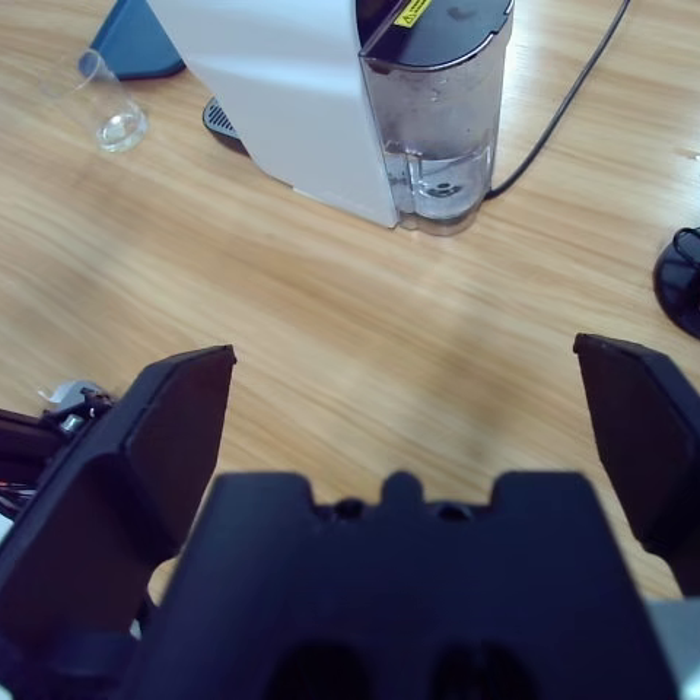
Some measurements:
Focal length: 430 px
- Hit the cup sideways toward the nearest side edge of the frame. Which way is that, left or right?
- left
- If the wrist turned the camera toward the cup, would it be turning right or left?
- left
